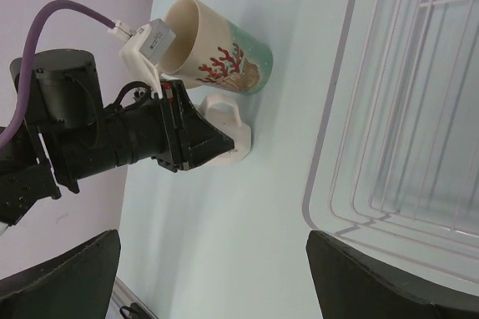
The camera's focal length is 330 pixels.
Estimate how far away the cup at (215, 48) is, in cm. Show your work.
Actual size: about 8.3 cm
Opposite edges: (194, 81), (232, 23)
Apparent size = sqrt((232 - 194)^2 + (81 - 23)^2) = 69 px
Distance from the camera = focal length * actual size / apparent size = 330 * 8.3 / 69 = 39.7 cm
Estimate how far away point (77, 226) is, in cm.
82.3
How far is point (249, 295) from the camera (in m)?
0.468
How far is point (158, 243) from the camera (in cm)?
66.7
